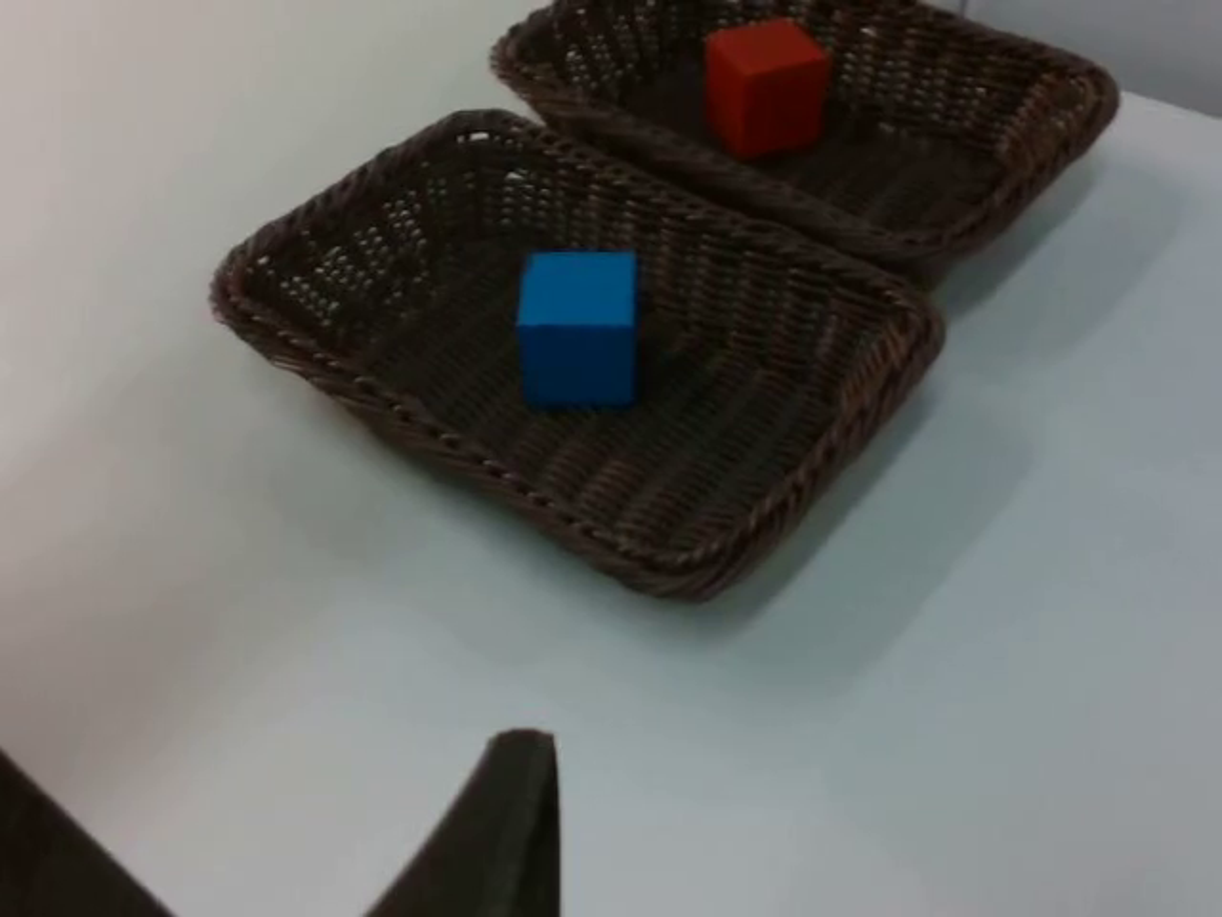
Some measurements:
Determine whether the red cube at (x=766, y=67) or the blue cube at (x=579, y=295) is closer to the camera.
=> blue cube
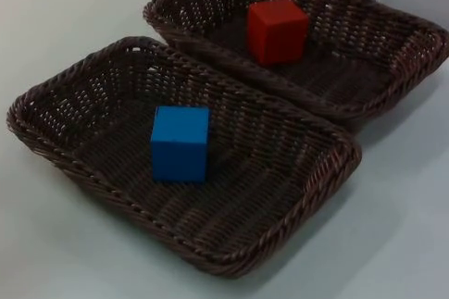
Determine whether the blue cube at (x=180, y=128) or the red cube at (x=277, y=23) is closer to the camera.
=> blue cube
